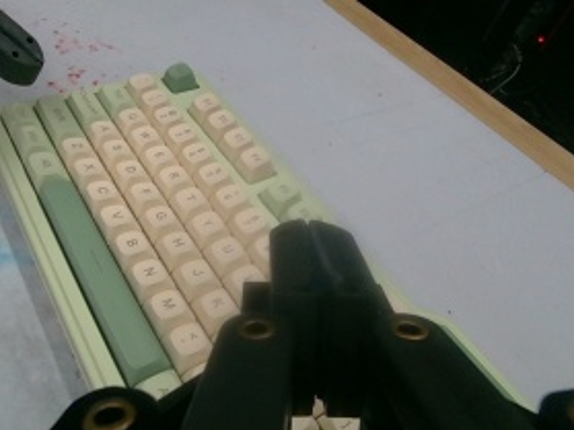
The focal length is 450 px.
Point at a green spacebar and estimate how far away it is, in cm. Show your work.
Pixel: (134, 344)
Edge pixels: (81, 286), (117, 267)
Size in the image = sqrt((117 - 81)**2 + (286 - 267)**2) = 41 px
Actual size ~ 1.7 cm
Distance from the camera = focal length * actual size / size in the image = 450 * 1.7 / 41 = 18.7 cm
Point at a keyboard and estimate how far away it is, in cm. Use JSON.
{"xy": [151, 190], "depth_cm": 23.2}
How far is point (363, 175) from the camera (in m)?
0.327
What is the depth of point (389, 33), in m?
0.514
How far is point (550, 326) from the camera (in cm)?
26.8
